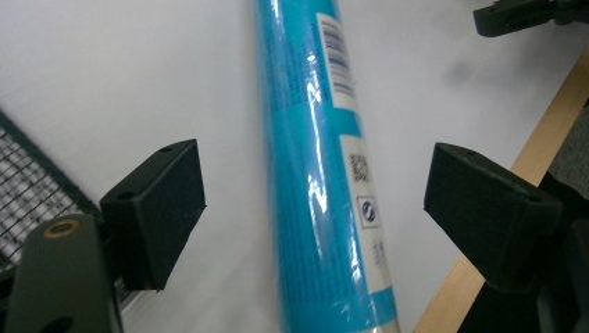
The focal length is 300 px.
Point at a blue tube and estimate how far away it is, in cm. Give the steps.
Position in the image: (316, 160)
Edge pixels: (273, 175), (367, 160)
Span in the image = sqrt((367 - 273)^2 + (175 - 160)^2) = 95 px
Real span ≈ 4.9 cm
Distance = focal length * real span / span in the image = 300 * 4.9 / 95 = 15.5 cm
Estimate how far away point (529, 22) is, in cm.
19.9
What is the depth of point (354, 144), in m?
0.15
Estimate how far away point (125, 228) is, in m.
0.07
